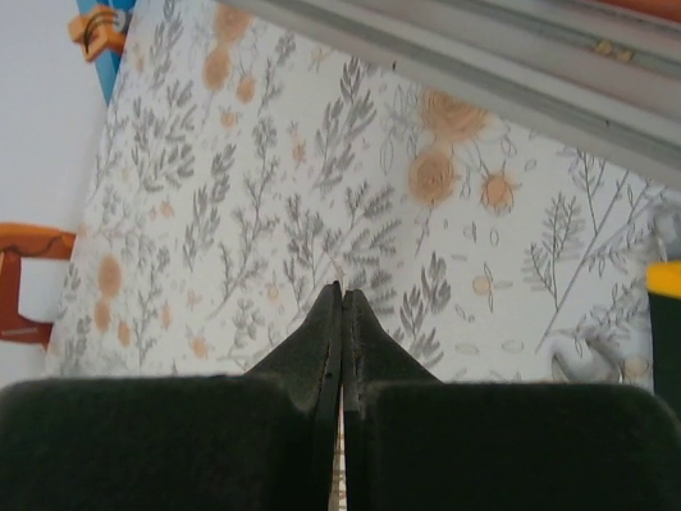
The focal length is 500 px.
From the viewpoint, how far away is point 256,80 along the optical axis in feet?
1.148

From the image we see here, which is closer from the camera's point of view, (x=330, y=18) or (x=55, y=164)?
(x=330, y=18)

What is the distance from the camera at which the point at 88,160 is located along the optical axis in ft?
1.595

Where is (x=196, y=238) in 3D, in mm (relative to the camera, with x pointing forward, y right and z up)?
(395, -112, 13)

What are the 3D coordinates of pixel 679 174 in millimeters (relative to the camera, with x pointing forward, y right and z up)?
(213, 147, 35)

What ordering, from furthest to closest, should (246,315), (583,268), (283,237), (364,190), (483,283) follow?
(246,315)
(283,237)
(364,190)
(483,283)
(583,268)

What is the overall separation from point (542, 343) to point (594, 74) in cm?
13.3

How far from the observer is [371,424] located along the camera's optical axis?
40 millimetres

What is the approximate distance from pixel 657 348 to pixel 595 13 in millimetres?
167

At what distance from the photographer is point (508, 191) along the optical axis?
0.249 m

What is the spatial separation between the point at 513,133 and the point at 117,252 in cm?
36.7

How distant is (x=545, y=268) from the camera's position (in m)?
0.241

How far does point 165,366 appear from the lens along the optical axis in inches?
16.82

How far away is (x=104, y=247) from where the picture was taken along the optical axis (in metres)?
0.476

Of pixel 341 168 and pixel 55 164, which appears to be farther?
pixel 55 164

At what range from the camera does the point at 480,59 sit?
262 millimetres

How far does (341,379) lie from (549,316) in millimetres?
187

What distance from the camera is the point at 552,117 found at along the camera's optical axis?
0.790ft

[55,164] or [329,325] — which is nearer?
[329,325]

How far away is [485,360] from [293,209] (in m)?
0.155

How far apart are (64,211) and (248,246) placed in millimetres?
249

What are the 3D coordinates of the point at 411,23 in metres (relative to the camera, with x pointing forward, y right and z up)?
(0.286, 0.041, 0.135)

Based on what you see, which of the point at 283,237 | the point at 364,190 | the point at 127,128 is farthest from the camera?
the point at 127,128
